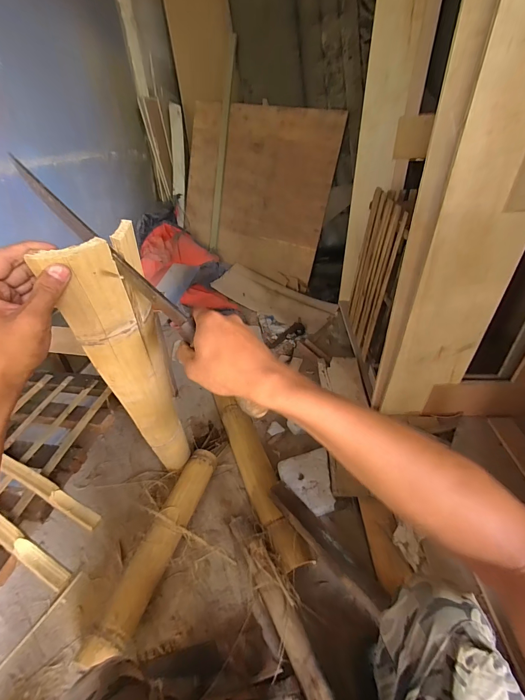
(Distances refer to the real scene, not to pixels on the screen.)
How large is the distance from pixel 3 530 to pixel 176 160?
2.44 meters

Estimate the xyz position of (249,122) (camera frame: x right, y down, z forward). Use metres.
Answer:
(-0.084, -1.509, 2.071)

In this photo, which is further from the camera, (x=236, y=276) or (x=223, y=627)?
(x=236, y=276)

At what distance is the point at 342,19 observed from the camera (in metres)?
1.70

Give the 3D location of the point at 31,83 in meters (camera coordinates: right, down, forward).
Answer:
(-1.180, -1.359, 1.590)

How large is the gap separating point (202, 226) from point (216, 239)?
14.7 cm

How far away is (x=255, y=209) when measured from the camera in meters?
2.23

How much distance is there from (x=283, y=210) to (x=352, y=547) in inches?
77.08

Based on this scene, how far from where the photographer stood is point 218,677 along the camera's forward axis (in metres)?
0.72

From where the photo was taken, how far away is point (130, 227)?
0.32m

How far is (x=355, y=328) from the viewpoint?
165.6 cm

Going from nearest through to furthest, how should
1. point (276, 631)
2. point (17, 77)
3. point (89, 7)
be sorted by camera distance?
point (276, 631), point (17, 77), point (89, 7)

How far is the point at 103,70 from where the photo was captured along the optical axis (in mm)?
1887

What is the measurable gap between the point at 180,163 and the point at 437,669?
9.127ft

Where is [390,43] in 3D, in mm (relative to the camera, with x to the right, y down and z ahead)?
(521, -1248, 1268)

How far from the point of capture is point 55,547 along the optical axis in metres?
0.98

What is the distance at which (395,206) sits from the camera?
1.18 meters

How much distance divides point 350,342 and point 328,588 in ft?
3.65

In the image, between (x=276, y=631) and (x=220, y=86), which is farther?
(x=220, y=86)

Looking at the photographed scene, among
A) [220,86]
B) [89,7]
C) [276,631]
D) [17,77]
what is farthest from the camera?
[220,86]

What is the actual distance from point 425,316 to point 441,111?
1.699 ft

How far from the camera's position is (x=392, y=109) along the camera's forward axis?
1.42 meters

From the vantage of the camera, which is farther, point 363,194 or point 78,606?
point 363,194
